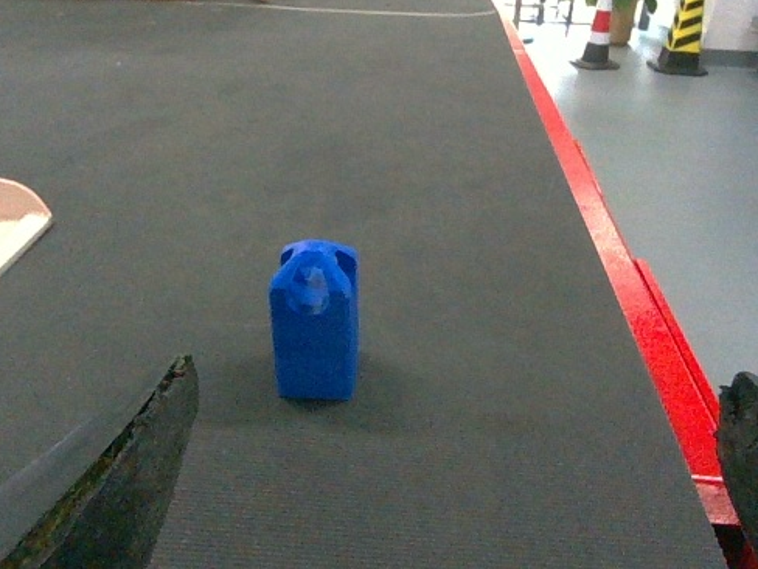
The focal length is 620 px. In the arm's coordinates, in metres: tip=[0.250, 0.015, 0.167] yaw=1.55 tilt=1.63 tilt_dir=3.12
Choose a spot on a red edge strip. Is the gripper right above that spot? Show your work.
Red edge strip: at (636, 289)
Spot straight below the gripper: below the picture
Error right in the picture ≈ 0.179 m
Error up in the picture ≈ 0.324 m
Picture right, in the arm's axes = (cos(yaw), sin(yaw)) = (cos(1.55), sin(1.55)) = (0.021, 1.000)
Picture up, in the arm's axes = (-sin(yaw), cos(yaw)) = (-1.000, 0.021)
Move = error right × picture right + error up × picture up = 0.179 × (0.021, 1.000) + 0.324 × (-1.000, 0.021) = (-0.320, 0.186) m
Target = tip + move = (0.250, 0.015) + (-0.320, 0.186) = (-0.070, 0.201) m
Distance to move = √((-0.320)² + 0.186²) = 0.370 m
Lined up (within 0.02 m)? 0.370 ≥ 0.02, so no
